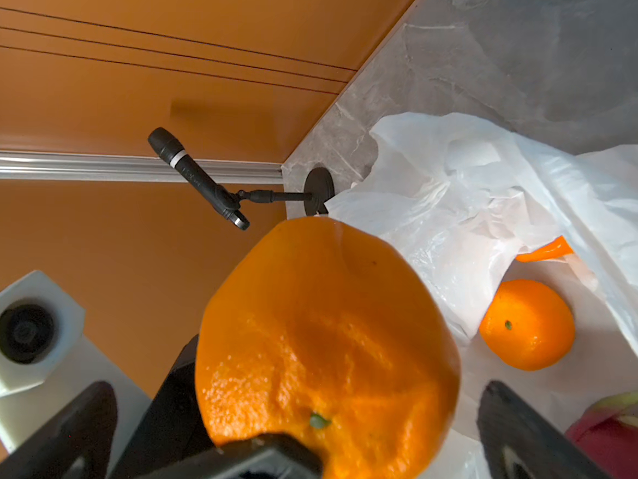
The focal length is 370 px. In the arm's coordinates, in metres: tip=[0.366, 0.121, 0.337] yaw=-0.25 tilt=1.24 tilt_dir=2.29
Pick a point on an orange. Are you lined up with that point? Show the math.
Orange: at (327, 360)
Going straight down, the gripper lands at: (291, 399)
Gap right in the picture ~ 0.009 m
Gap up in the picture ~ 0.010 m
Picture right, in the arm's axes = (cos(yaw), sin(yaw)) = (cos(-0.25), sin(-0.25)) = (0.969, -0.247)
Picture up, in the arm's axes = (-sin(yaw), cos(yaw)) = (0.247, 0.969)
Move = gap right * picture right + gap up * picture up = 0.009 * (0.969, -0.247) + 0.010 * (0.247, 0.969) = (0.011, 0.007) m
Target = tip + move = (0.366, 0.121) + (0.011, 0.007) = (0.377, 0.128) m
Length of the move = sqrt(0.011**2 + 0.007**2) = 0.013 m
Lined up (within 0.02 m)? 0.013 < 0.02, so yes
